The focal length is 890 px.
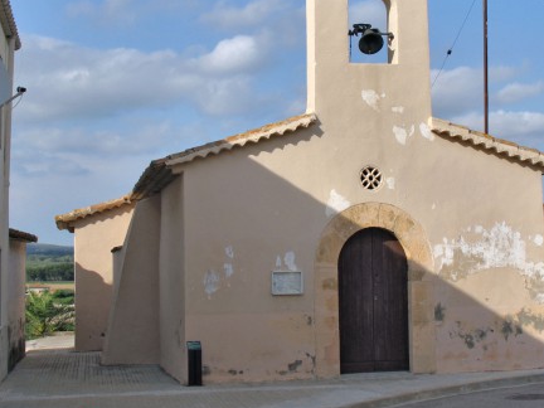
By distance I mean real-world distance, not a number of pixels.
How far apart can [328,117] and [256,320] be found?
3.57 metres

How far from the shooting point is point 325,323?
14.6 m

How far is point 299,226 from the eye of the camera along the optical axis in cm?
1470

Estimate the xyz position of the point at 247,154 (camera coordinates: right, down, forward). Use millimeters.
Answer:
(-400, -817, 14537)

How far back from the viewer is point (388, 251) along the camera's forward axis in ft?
49.9

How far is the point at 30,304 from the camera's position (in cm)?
2907

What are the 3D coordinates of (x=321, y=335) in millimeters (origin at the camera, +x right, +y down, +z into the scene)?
(816, 2140, 14609)

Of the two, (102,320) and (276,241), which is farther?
(102,320)

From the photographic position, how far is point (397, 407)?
12.1 metres

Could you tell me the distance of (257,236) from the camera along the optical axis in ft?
47.7

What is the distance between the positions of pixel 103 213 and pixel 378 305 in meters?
8.94

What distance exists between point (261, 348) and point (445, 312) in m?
3.18

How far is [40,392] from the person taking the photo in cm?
1384

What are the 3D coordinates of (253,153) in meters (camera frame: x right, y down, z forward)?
(-0.30, -0.84, 14.56)

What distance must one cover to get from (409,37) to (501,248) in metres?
4.02

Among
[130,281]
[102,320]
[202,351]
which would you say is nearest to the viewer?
[202,351]

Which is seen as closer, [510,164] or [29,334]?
[510,164]

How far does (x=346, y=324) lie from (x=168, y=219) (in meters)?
4.07

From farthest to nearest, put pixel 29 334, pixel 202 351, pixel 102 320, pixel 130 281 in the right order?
pixel 29 334
pixel 102 320
pixel 130 281
pixel 202 351

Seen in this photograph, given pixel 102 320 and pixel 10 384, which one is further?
pixel 102 320

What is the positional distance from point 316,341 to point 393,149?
3.49 m

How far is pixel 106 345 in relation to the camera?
1800 centimetres

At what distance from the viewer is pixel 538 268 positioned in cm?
1543
